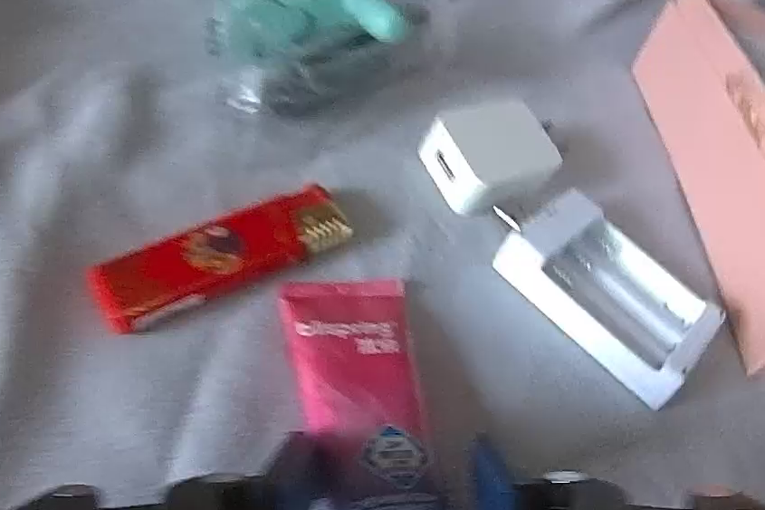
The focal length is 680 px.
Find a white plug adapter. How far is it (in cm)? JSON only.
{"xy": [489, 154], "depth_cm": 23.4}
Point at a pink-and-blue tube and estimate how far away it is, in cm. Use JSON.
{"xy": [363, 376], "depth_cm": 15.4}
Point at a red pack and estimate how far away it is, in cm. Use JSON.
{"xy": [218, 258], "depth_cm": 19.2}
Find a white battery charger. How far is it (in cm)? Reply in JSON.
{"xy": [607, 294], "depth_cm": 23.4}
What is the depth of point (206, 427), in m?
0.167
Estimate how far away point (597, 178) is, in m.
0.281
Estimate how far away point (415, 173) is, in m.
0.246
